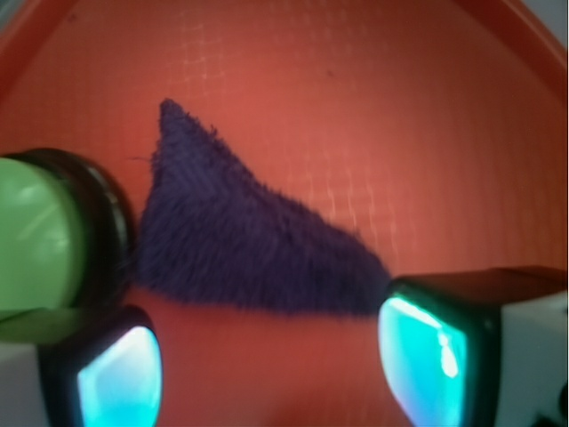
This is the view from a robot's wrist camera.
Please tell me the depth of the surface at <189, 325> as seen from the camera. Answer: 0.126 metres.
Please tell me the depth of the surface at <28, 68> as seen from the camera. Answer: 0.133 metres.
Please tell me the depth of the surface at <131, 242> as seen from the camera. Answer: 0.126 metres.
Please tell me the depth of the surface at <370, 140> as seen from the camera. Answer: 0.126 metres.
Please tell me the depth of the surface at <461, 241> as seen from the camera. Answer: 0.122 metres.
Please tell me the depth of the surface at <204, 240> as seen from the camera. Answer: 0.124 metres.
